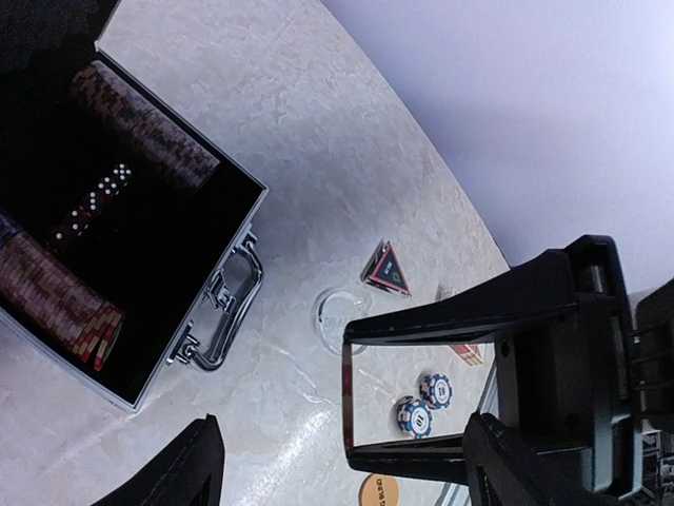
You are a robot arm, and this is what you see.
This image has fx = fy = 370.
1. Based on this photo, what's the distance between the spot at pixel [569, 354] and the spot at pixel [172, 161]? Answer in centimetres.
Approximately 26.6 centimetres
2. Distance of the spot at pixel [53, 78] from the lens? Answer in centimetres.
Approximately 19.8 centimetres
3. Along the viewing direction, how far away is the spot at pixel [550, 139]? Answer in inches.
Approximately 22.8 inches
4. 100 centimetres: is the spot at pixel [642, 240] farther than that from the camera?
No
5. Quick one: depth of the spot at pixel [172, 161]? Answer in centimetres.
Approximately 24.9 centimetres
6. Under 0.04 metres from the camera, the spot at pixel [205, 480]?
No
